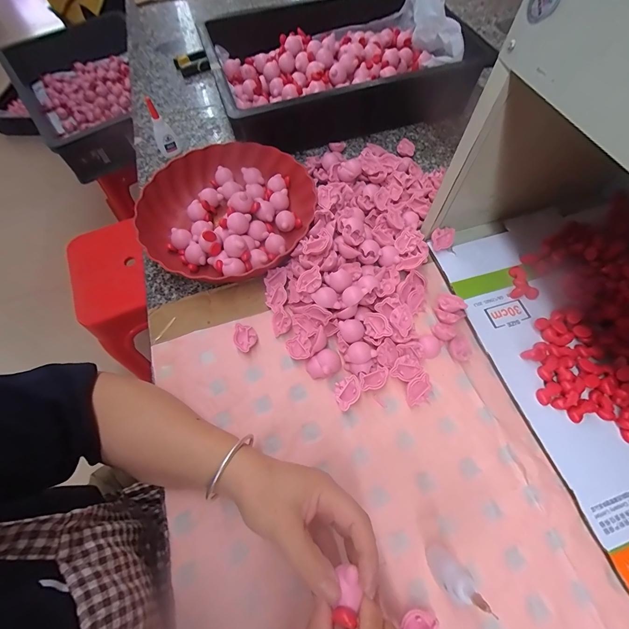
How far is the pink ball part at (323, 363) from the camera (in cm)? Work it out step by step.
Endpoints: (309, 375), (338, 354)
Real span ≈ 4.0 cm
Apparent span = sqrt((338 - 309)^2 + (375 - 354)^2) = 36 px
Focal length ≈ 310 px
Depth = focal length * real span / apparent span = 310 * 4.0 / 36 = 34.4 cm
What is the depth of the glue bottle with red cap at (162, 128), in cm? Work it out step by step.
Endpoints: (147, 96), (172, 157)
Real span ≈ 10.9 cm
Apparent span = sqrt((172 - 147)^2 + (157 - 96)^2) = 66 px
Depth = focal length * real span / apparent span = 310 * 10.9 / 66 = 51.2 cm
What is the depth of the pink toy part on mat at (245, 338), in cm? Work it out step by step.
Endpoints: (245, 325), (245, 353)
Real span ≈ 3.4 cm
Apparent span = 353 - 325 = 28 px
Depth = focal length * real span / apparent span = 310 * 3.4 / 28 = 37.6 cm
